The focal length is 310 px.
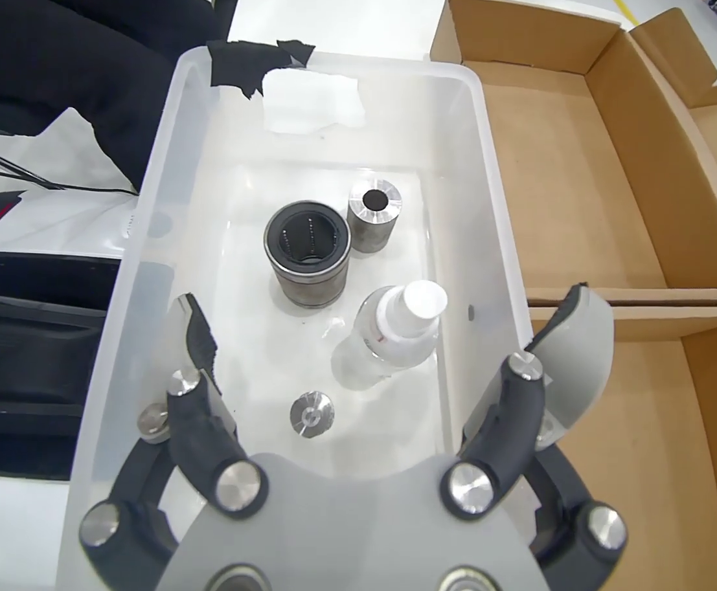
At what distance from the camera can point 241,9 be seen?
0.337 metres

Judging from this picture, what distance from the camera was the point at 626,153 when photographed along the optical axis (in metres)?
0.296

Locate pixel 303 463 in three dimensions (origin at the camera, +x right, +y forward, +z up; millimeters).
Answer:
(-37, 212, -111)

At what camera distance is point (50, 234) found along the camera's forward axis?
1.536 ft

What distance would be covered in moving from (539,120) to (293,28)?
0.301 metres

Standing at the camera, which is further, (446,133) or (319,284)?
(446,133)

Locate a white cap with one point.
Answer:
(392, 333)

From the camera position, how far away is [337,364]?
0.231 metres

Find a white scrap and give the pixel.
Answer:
(312, 105)

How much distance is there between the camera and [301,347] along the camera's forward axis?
23.3 cm

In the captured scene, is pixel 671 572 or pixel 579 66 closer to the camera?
pixel 671 572

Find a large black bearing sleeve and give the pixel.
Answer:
(307,263)

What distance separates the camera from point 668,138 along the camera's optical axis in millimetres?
254

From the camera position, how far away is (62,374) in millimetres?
488

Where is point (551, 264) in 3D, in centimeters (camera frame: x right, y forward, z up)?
(17.0, 26.3, 2.7)

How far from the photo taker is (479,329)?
0.184 m

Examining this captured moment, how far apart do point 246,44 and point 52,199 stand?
53.2 centimetres

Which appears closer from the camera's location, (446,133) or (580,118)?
(446,133)

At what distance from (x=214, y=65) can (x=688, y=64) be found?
53.7cm

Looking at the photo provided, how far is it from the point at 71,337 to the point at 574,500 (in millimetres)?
675

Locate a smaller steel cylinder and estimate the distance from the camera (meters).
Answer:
[375,215], 0.210 meters
